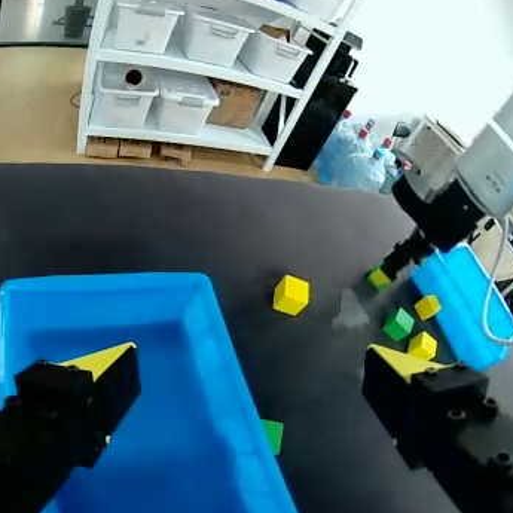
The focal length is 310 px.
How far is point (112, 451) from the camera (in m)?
0.186
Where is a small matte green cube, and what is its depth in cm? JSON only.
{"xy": [400, 324], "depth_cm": 37.1}
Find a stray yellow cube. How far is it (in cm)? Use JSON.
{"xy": [290, 296], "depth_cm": 33.4}
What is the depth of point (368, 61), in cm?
207.9
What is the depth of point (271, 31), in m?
1.341
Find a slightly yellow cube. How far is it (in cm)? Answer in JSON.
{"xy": [423, 347], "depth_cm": 36.0}
